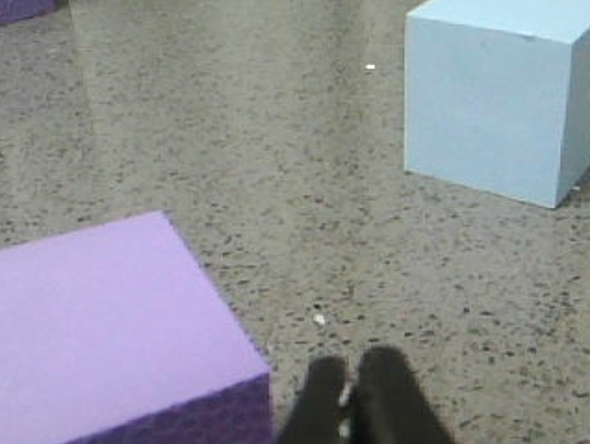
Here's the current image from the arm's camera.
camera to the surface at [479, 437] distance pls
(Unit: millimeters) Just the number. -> 220
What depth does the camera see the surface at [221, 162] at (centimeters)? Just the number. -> 35.0
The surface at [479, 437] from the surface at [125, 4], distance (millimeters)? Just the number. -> 381
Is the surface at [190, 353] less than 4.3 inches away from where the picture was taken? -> no
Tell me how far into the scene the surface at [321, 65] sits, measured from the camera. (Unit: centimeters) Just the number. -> 43.4
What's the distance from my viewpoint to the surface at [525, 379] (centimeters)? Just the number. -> 23.6
